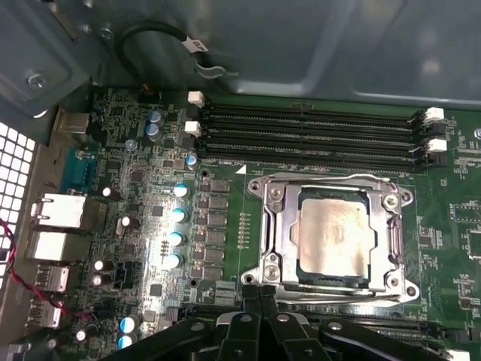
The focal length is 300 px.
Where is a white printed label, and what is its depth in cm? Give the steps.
Pixel: (194, 45)
Edges: (187, 38), (200, 51)
Span in the image = sqrt((200 - 187)^2 + (51 - 38)^2) = 18 px
True span: about 1.0 cm
Distance = focal length * true span / span in the image = 300 * 1.0 / 18 = 16.7 cm
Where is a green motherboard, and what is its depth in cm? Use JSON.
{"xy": [441, 222], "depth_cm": 18.1}
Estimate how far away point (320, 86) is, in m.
0.189
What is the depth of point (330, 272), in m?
0.167
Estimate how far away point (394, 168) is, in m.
0.185
